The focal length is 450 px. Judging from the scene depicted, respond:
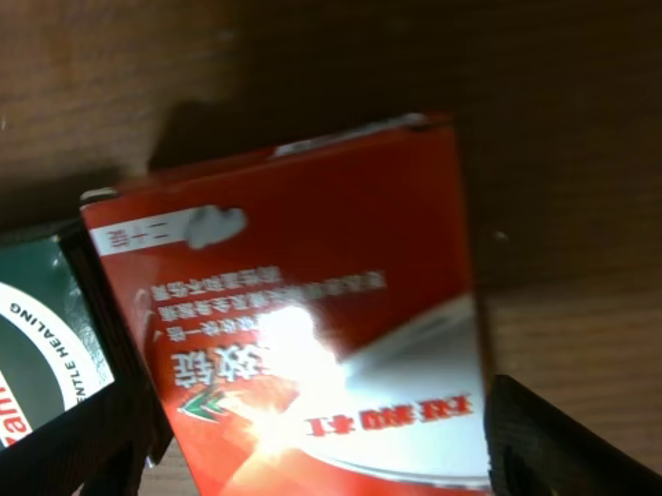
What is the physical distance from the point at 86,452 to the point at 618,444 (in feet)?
0.457

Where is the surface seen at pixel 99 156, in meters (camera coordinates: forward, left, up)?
(0.108, 0.057, 0.023)

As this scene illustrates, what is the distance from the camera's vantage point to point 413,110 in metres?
0.102

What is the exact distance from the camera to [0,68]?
0.102 metres

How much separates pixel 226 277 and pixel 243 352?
0.055ft

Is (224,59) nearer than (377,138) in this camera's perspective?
No

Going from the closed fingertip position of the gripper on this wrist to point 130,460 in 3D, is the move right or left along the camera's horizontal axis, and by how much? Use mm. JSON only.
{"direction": "left", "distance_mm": 35}

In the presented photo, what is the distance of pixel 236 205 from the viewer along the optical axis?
8.1 cm

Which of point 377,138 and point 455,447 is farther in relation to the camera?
point 455,447

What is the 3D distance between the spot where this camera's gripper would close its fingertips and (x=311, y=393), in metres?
0.004

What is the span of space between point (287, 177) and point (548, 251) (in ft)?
0.232

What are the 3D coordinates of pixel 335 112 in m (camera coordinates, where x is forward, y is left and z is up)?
(0.103, -0.001, 0.031)

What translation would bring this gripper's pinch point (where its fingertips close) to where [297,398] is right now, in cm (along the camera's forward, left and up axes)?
(0.1, 0.4, 0.2)

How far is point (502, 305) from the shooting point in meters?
0.117

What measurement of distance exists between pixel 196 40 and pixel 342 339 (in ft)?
0.239

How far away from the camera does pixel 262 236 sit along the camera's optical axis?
0.083 metres

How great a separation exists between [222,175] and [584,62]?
0.080 metres

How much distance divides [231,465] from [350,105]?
88mm

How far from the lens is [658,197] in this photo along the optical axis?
0.106 m

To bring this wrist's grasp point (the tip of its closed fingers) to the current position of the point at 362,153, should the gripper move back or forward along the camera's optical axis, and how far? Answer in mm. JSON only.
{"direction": "back", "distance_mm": 17}

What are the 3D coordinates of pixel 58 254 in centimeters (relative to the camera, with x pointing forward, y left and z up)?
(9.2, 5.7, -0.1)

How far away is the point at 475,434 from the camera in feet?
0.325

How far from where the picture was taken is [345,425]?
0.098 meters

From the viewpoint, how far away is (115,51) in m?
0.100
